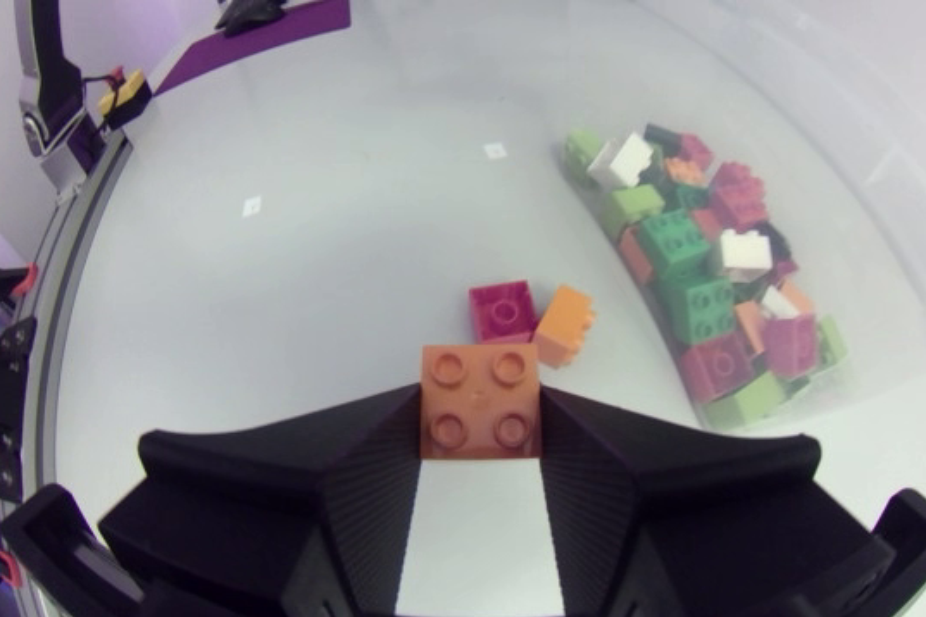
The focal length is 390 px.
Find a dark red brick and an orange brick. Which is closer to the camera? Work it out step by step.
Dark red brick: pixel (502, 311), depth ~ 20.4 cm
Orange brick: pixel (480, 400), depth ~ 9.4 cm
Depths: 9.4 < 20.4
Closer: orange brick
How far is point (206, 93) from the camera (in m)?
0.38
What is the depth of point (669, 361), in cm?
21.0
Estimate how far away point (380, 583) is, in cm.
6.0
